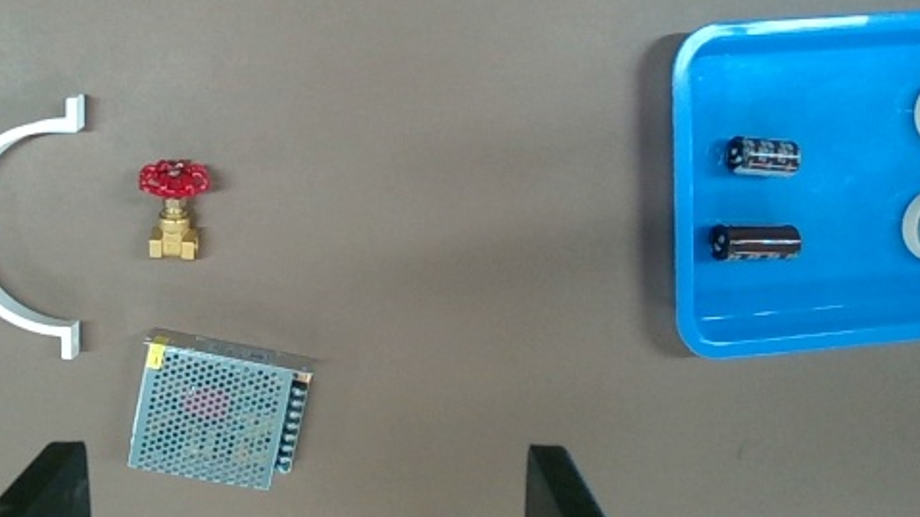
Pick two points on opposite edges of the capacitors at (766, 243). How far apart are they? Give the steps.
True span ≈ 6.8 cm
Edges: (709, 243), (799, 243)
Span in the image = 799 - 709 = 90 px
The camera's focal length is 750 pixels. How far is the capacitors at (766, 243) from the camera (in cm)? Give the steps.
Depth = focal length × true span / span in the image = 750 × 6.8 / 90 = 56.7 cm
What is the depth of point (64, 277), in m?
0.58
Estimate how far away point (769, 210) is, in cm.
61.2
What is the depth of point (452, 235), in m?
0.60
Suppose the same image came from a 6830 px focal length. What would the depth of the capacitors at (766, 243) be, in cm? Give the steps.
Depth = focal length × true span / span in the image = 6830 × 6.8 / 90 = 516.0 cm
